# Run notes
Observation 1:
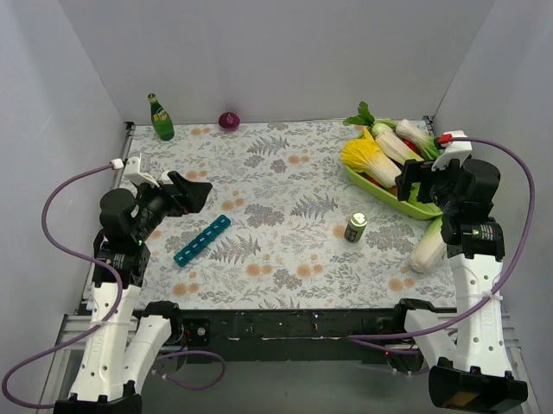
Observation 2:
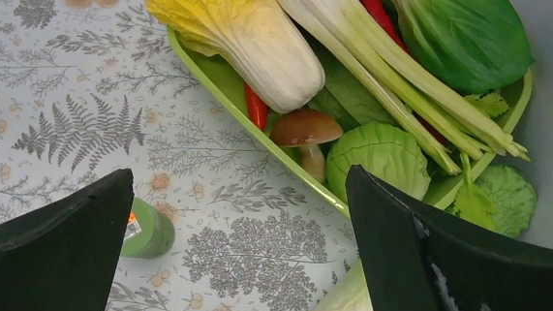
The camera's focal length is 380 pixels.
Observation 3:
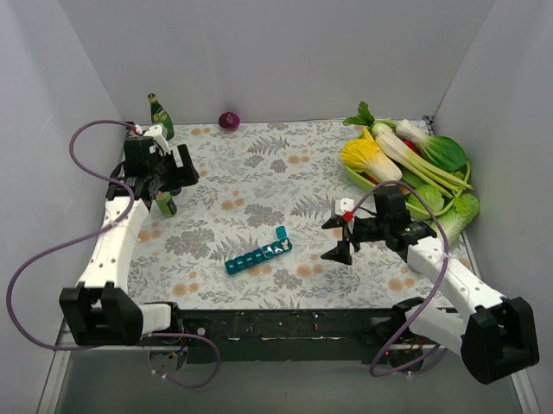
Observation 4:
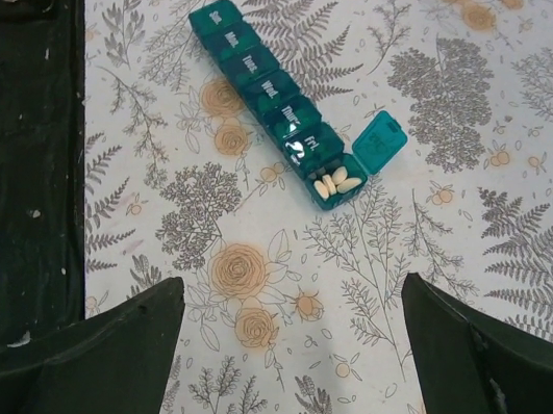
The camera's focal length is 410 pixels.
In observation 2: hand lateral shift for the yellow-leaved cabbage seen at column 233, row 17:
0.009 m left.
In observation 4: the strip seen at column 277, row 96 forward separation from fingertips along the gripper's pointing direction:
0.196 m.
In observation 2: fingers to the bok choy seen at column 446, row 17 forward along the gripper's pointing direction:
0.245 m.
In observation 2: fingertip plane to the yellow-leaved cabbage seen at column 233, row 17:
0.238 m.
